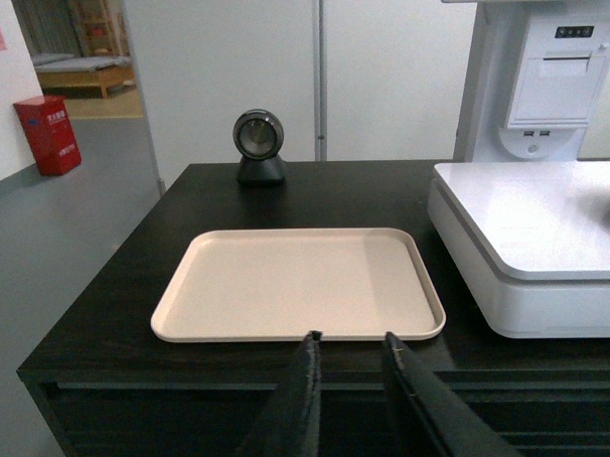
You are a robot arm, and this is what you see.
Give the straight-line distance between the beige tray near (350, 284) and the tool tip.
37.8 cm.

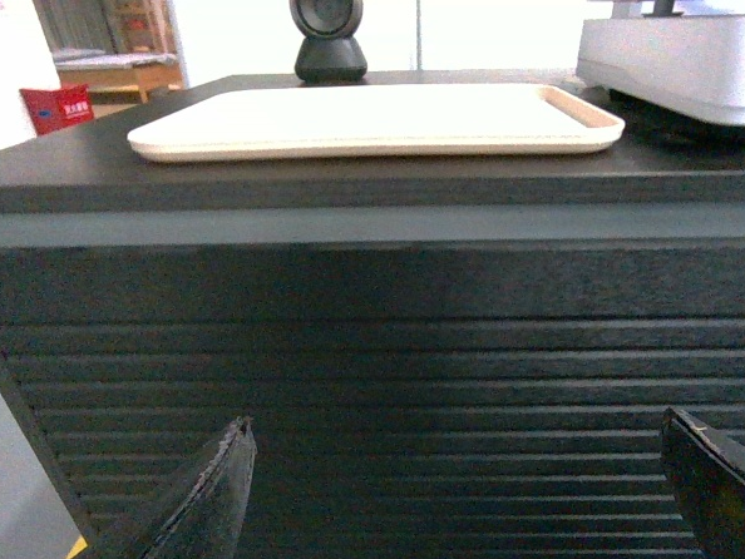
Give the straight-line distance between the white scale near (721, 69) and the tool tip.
27.9 cm.

